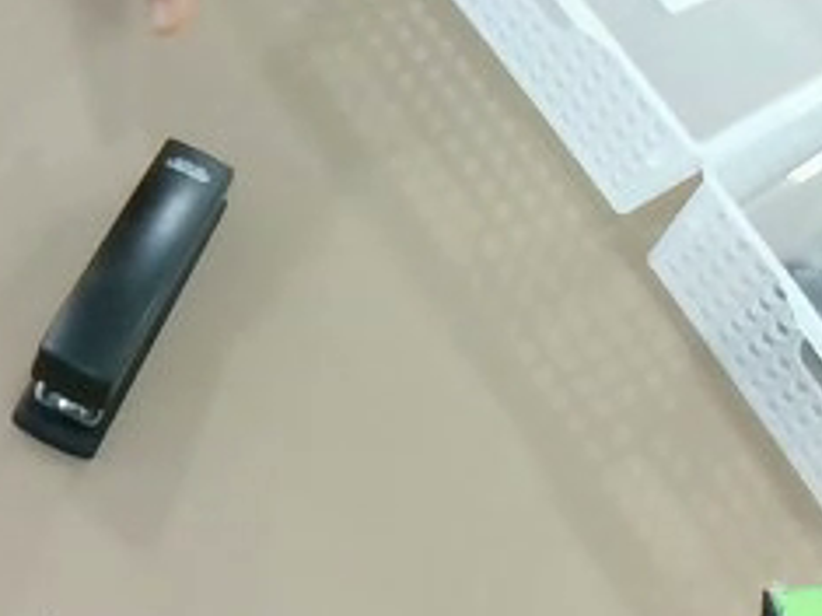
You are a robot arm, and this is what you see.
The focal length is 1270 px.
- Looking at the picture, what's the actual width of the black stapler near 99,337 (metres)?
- Around 0.031 m
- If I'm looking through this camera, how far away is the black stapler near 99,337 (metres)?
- Around 0.410 m
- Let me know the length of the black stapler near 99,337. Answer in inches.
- Around 4.7 in
